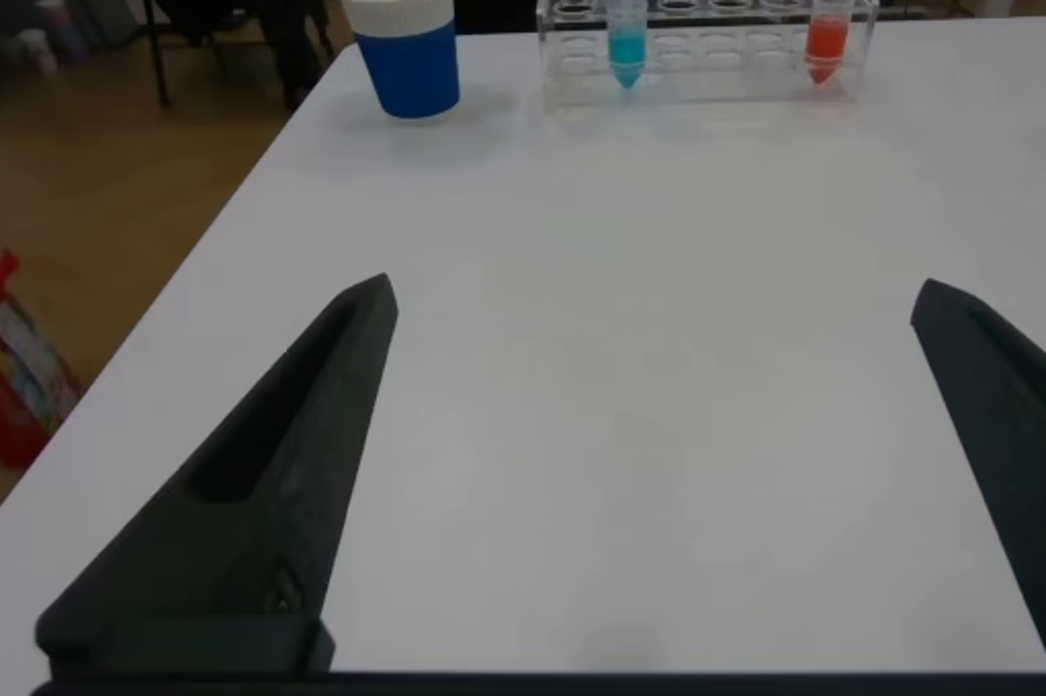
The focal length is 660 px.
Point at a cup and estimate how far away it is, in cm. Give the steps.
Pixel: (398, 1)
Edge pixels: (359, 45), (455, 40)
Size in the image = √((455 − 359)² + (45 − 40)²) = 96 px
Actual size ≈ 6.5 cm
Depth = focal length × actual size ÷ size in the image = 660 × 6.5 ÷ 96 = 44.7 cm
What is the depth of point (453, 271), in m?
0.360
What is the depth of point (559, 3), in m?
0.499
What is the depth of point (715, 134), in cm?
46.5
